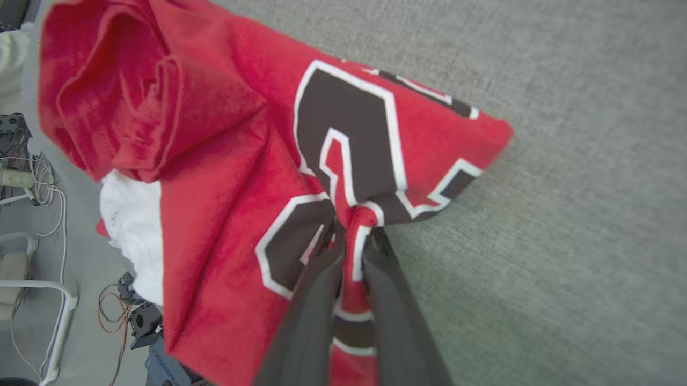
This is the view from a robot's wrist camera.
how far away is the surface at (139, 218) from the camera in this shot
It's 15.0 centimeters away.
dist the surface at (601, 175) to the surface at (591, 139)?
It's about 1.2 centimeters.
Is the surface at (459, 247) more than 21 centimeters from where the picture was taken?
no
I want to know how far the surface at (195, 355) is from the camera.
The depth is 10.5 centimeters.
